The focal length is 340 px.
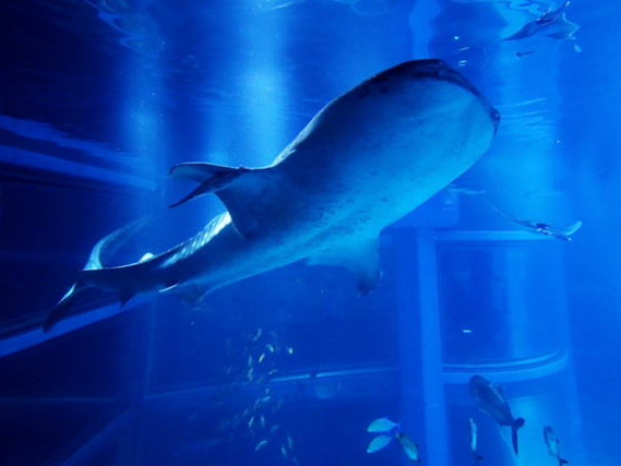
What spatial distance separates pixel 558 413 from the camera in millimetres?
13370

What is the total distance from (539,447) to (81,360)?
1722 centimetres

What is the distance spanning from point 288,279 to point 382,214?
452 inches

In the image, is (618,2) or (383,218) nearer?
(383,218)

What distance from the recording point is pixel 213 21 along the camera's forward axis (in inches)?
259

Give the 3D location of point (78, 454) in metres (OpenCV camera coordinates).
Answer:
(-4.13, 3.94, 6.24)

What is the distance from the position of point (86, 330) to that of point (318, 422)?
6.97m

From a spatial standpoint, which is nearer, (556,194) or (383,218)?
(383,218)

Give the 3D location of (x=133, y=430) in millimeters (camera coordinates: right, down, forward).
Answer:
(-4674, 5235, 9253)

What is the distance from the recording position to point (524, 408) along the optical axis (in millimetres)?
11672

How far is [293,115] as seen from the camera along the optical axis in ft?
36.0

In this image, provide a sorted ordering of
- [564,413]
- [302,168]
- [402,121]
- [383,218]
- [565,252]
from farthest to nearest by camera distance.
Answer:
[565,252]
[564,413]
[383,218]
[302,168]
[402,121]

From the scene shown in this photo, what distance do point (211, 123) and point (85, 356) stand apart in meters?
7.55

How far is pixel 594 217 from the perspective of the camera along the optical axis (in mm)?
38568

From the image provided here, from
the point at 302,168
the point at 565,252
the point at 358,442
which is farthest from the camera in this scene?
the point at 565,252

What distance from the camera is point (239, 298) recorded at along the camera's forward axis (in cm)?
1406

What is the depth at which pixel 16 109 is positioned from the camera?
344 inches

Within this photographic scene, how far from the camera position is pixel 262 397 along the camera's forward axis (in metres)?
10.6

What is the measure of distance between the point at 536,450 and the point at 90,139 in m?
21.0

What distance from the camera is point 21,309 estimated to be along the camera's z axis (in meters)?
6.32

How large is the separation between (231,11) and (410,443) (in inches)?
335

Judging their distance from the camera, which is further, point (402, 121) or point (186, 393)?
point (186, 393)

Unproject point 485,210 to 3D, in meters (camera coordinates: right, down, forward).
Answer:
(8.26, -1.08, 16.02)
